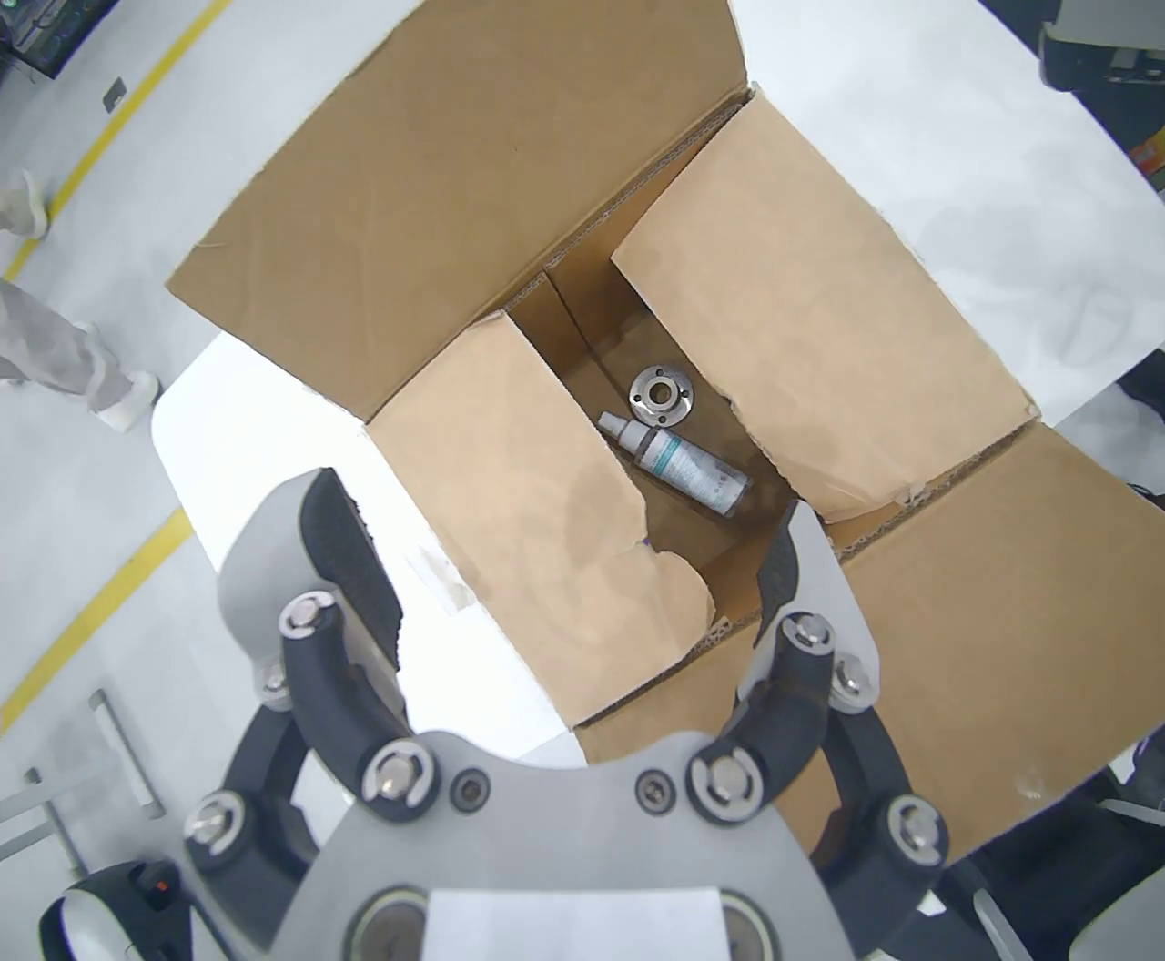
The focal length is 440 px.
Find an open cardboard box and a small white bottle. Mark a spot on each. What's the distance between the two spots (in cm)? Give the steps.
Open cardboard box: at (820, 338), depth ~ 23.8 cm
Small white bottle: at (676, 463), depth ~ 36.1 cm
Offset across the image ~ 8.2 cm
Depth offset = 36.1 - 23.8 = 12.3 cm
Straight-line distance = sqrt(offset across the image**2 + depth offset**2) = sqrt(8.2**2 + 12.3**2) = 14.8 cm
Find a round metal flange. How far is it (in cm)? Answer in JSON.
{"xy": [662, 391], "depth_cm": 39.6}
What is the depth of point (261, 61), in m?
1.233
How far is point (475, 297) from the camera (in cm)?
26.1
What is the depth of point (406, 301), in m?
0.248
